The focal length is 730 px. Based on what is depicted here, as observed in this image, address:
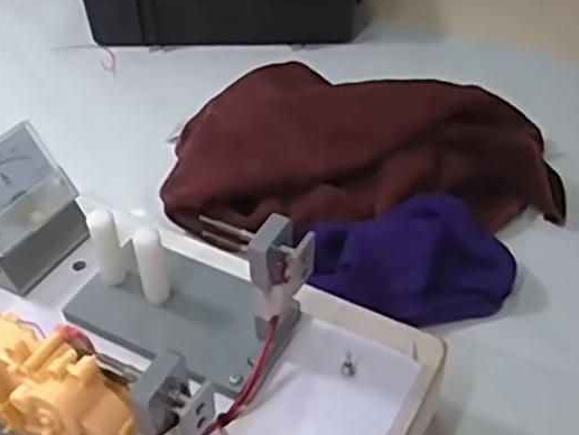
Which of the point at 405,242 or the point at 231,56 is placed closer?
the point at 405,242

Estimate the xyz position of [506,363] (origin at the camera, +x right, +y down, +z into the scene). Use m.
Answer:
(0.145, 0.098, 0.489)

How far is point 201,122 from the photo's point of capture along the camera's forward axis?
58.9 centimetres

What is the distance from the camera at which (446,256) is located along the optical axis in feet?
1.669

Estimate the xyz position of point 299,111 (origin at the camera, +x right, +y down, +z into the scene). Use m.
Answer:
(0.008, -0.086, 0.594)

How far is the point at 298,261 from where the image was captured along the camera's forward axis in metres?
0.363

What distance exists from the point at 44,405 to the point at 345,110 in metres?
0.369

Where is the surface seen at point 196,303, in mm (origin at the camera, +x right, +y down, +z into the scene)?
(-54, 50, 427)

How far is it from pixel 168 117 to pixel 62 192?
0.838ft

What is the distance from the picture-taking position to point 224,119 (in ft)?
1.921

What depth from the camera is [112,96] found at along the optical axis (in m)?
0.718

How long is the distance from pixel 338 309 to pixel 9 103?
1.445 feet

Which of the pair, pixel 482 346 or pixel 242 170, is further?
pixel 242 170

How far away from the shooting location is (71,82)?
73.3 centimetres

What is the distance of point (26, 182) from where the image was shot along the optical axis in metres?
0.436

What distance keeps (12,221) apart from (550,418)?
34.9cm

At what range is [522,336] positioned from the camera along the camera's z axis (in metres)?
0.505

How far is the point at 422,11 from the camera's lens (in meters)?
0.848

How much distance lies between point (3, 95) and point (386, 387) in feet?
1.669

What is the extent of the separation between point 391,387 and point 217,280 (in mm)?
120

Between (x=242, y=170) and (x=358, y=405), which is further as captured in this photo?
(x=242, y=170)

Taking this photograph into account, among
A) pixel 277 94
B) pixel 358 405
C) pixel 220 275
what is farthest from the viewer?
pixel 277 94

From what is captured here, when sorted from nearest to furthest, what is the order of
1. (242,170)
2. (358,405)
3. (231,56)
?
(358,405) < (242,170) < (231,56)
